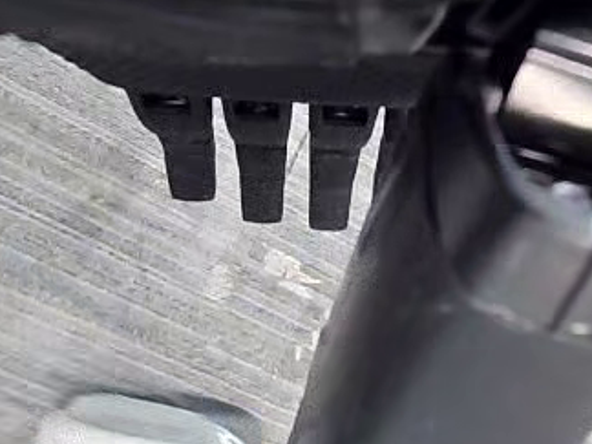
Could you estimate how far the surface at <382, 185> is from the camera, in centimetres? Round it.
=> 7 cm.
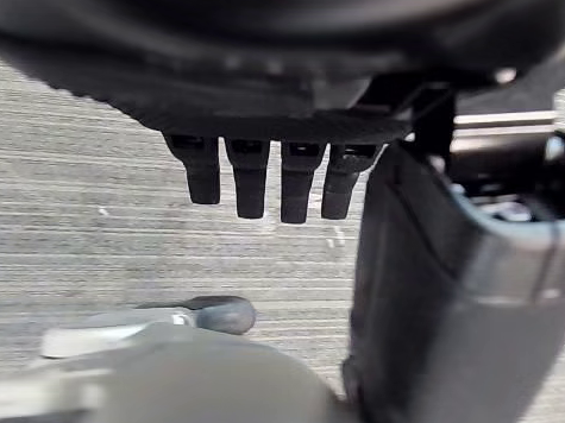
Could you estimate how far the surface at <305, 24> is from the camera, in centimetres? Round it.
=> 5 cm.
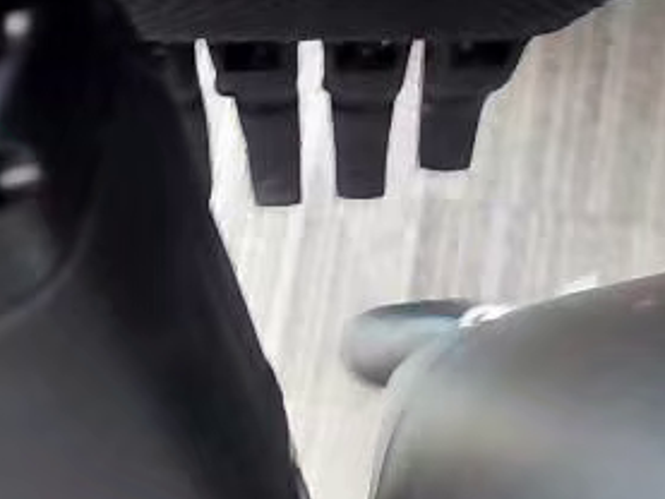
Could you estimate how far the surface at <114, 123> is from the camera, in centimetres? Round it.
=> 6 cm.
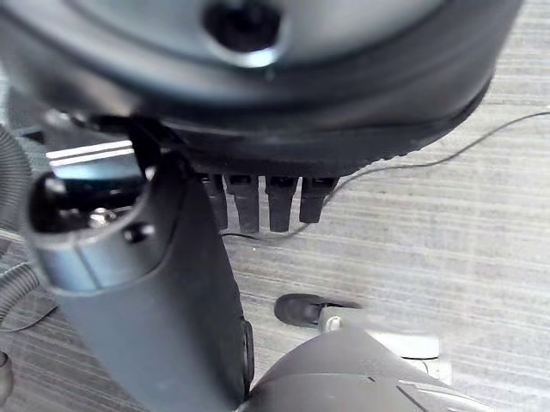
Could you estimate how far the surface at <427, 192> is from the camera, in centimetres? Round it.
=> 58 cm.
